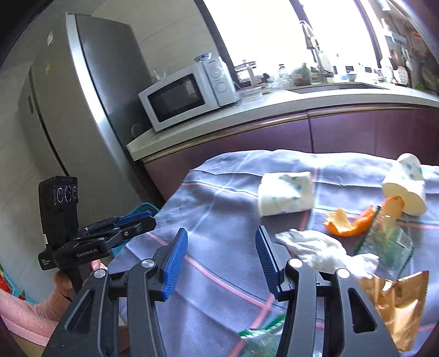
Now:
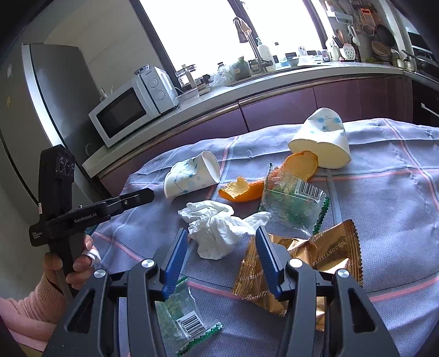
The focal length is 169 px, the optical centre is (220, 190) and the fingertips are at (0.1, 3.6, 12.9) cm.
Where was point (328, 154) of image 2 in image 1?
[413, 203]
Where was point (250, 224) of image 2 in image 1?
[362, 265]
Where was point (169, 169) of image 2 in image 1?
[249, 177]
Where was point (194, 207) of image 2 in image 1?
[302, 237]
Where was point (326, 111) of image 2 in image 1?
[413, 158]
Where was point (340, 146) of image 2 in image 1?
[422, 197]
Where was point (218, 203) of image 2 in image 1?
[327, 237]
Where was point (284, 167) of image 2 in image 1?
[384, 211]
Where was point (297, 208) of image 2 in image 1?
[391, 252]
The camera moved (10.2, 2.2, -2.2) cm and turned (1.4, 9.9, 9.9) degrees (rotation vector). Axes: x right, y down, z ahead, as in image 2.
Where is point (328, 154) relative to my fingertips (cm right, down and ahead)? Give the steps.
Match in image 1: (413, 203)
Lens distortion: too large to triangulate
Estimated depth ~ 17.2 cm
Right of the camera ~ 13.2 cm
Down from the camera ~ -4.4 cm
Offset = (right, down, depth) - fingertips = (13.2, -4.4, 17.2) - (0.1, 3.6, 12.9) = (13.1, -8.0, 4.3) cm
Would the fingertips close on that exact spot? no
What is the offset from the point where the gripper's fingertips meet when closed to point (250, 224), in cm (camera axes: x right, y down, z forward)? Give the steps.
Match in image 1: (362, 265)
Lens distortion: too large to triangulate
Estimated depth ~ 15.5 cm
Right of the camera = (x - centre x) * depth / focal length = (250 - 220) * 15.5 / 169 = 2.8 cm
Down from the camera = (y - centre y) * depth / focal length = (224 - 190) * 15.5 / 169 = 3.1 cm
Offset = (right, down, depth) - fingertips = (2.8, 3.1, 15.5) - (0.1, 3.6, 12.9) = (2.7, -0.5, 2.6) cm
Would the fingertips close on that exact spot? no
